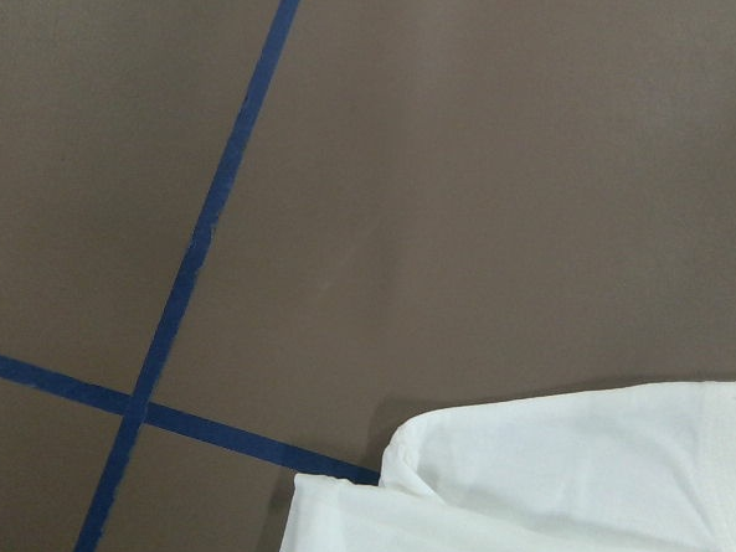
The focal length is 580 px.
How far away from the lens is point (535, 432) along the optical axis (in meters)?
0.270

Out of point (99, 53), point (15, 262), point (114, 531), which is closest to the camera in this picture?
point (114, 531)

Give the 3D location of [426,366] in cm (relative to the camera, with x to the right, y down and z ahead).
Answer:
(2.8, 4.3, 27.5)

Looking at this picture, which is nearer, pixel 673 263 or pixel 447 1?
pixel 673 263

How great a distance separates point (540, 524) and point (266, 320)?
0.158m

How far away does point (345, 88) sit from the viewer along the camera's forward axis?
301mm

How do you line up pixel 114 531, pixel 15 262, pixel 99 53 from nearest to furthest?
pixel 114 531
pixel 15 262
pixel 99 53

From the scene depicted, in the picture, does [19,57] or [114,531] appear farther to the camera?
[19,57]

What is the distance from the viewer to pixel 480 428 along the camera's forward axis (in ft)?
0.886

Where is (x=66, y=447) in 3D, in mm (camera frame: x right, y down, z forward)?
(-138, 79, 268)

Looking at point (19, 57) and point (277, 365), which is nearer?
point (277, 365)

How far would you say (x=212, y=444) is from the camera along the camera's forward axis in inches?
10.56

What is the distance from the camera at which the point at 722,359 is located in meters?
0.278

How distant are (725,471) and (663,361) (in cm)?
5.5

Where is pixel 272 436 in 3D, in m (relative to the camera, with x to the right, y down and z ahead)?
(-0.044, 0.074, 0.269)

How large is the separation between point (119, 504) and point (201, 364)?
2.80 inches

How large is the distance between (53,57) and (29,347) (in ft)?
0.493

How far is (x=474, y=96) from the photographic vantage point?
0.988 feet

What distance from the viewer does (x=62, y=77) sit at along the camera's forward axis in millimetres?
300

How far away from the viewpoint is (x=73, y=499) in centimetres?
26.4

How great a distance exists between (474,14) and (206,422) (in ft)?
0.824

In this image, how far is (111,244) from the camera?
0.934 feet

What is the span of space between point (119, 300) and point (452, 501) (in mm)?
183
